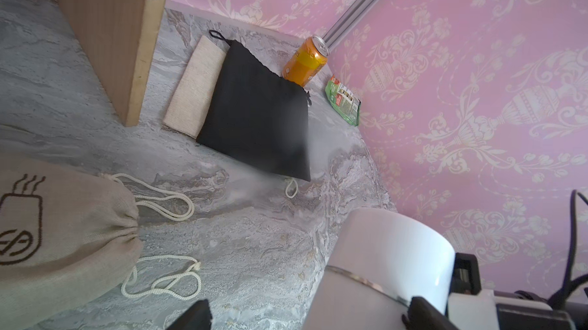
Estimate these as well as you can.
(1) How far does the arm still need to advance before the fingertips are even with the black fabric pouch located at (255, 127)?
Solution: 13.9 inches
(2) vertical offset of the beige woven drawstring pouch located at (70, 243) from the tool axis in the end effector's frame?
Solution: down 1.4 inches
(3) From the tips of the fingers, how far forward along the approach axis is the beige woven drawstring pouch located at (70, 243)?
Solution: 3.1 inches
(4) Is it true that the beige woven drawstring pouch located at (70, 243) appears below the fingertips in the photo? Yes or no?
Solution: no
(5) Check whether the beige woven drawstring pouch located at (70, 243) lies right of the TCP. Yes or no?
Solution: no
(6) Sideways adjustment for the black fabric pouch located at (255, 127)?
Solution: left 4.1 inches
